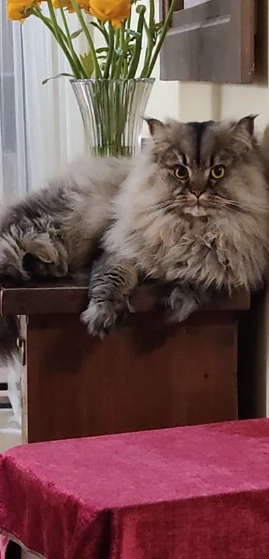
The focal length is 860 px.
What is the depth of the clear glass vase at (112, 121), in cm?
181.5
